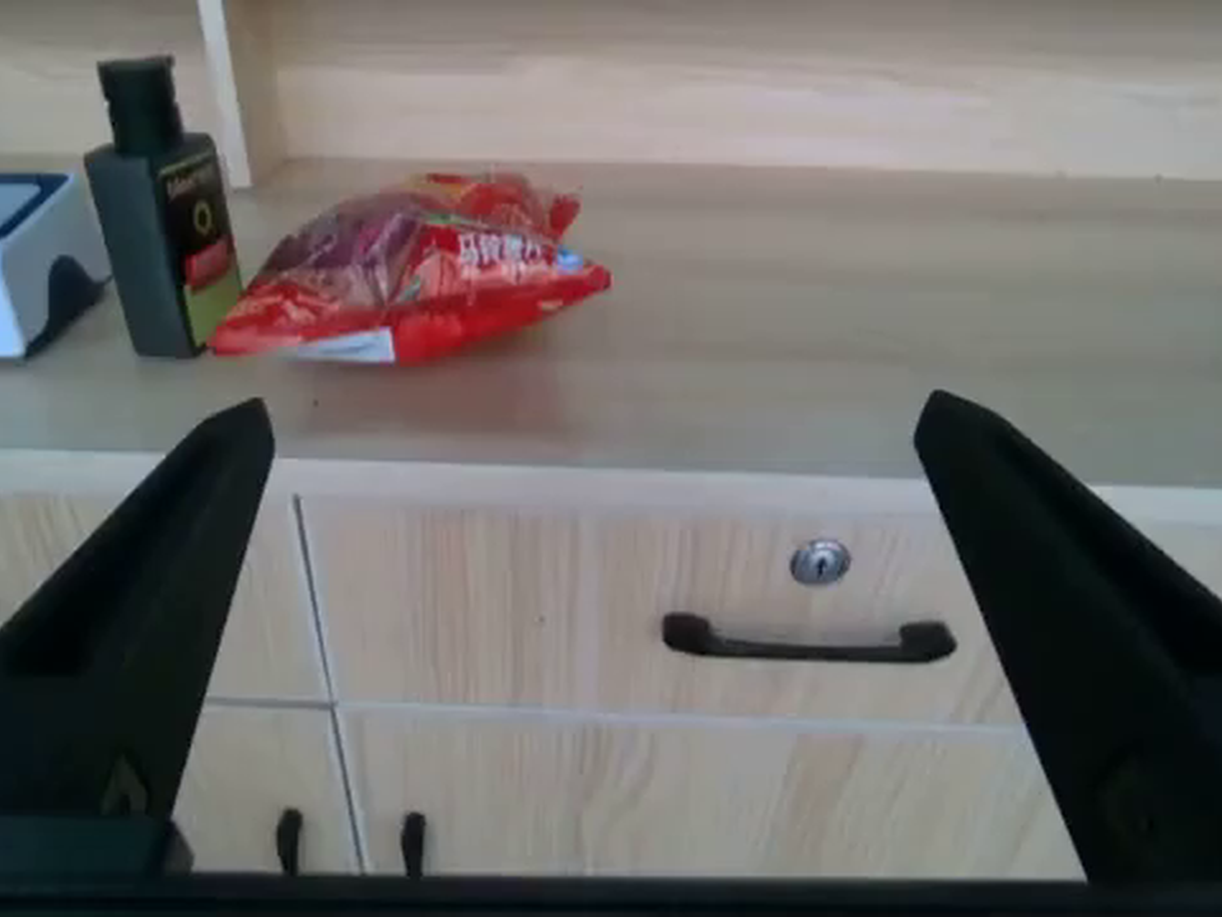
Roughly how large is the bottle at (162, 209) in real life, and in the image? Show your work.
Physical span ≈ 13.0 cm
Endpoints: (125, 59), (198, 350)
Span in pixels = √((198 − 125)² + (350 − 59)²) = 300 px
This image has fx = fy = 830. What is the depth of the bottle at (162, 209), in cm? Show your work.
Depth = focal length × physical span ÷ span in pixels = 830 × 13.0 ÷ 300 = 36.0 cm
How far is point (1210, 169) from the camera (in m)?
0.668
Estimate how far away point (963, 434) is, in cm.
11.3
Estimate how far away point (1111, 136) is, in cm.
65.5
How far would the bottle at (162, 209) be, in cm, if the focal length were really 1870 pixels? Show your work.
Depth = focal length × physical span ÷ span in pixels = 1870 × 13.0 ÷ 300 = 81.0 cm
